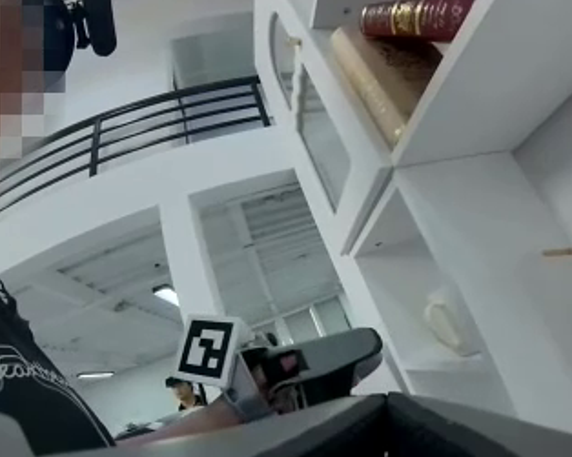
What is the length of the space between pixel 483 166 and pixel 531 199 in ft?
0.300

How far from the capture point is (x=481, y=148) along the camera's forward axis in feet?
1.009

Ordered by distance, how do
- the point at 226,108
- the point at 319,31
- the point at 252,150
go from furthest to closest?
the point at 226,108 > the point at 252,150 > the point at 319,31

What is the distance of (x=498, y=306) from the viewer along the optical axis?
0.227m

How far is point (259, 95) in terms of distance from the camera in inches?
103.00

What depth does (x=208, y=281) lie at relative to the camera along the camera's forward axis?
1.740 metres

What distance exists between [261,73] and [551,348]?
9.072 ft

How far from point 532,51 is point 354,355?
332 millimetres

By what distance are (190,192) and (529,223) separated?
6.447 ft

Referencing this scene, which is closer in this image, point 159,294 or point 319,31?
point 319,31

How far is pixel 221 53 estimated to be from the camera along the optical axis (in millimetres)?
3530

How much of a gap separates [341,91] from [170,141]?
253.4cm

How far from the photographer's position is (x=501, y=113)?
0.801ft

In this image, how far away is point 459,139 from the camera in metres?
0.277

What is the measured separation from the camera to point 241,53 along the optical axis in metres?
3.568

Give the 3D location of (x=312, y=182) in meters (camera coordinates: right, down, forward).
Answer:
(0.150, -0.272, 1.665)

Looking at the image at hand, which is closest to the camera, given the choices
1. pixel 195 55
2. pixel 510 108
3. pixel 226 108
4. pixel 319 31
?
pixel 510 108

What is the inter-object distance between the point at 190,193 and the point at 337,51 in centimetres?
174.1

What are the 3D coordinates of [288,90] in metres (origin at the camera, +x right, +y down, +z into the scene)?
(-0.007, -0.329, 0.652)

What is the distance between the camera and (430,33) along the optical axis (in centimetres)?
22.6

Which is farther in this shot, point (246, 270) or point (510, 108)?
point (246, 270)

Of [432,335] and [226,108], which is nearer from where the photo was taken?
[432,335]

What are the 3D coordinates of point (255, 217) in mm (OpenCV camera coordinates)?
(-290, -106, 2781)
